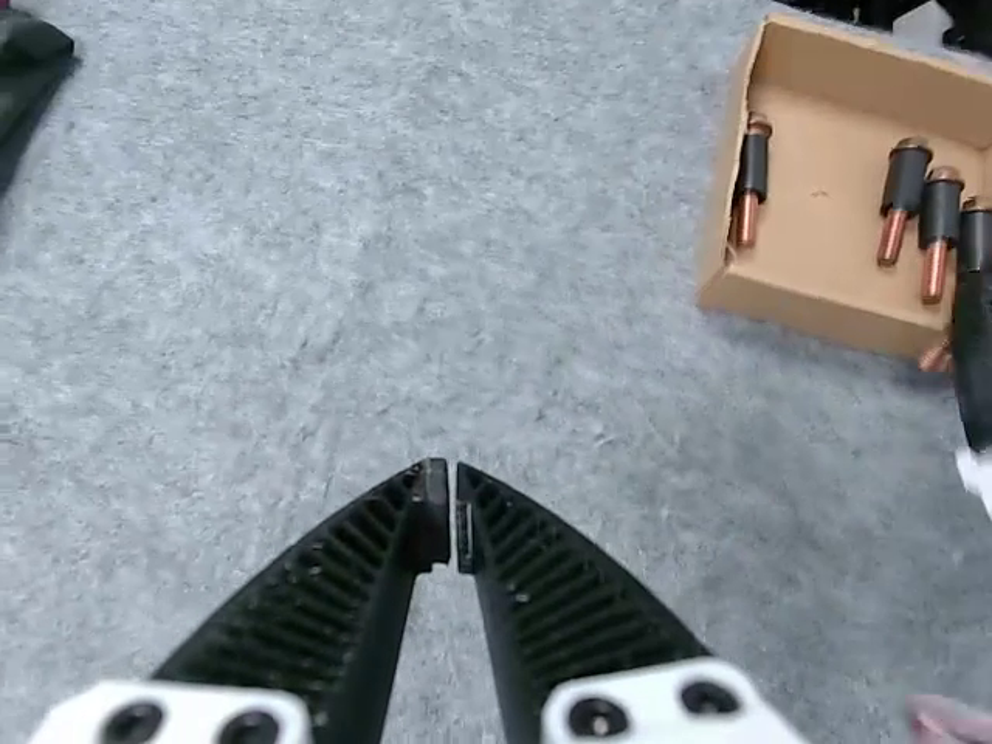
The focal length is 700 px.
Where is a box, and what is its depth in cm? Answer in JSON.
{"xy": [806, 301], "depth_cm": 32.4}
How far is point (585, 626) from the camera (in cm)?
9.0
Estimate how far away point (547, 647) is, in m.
0.087
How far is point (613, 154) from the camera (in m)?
0.366
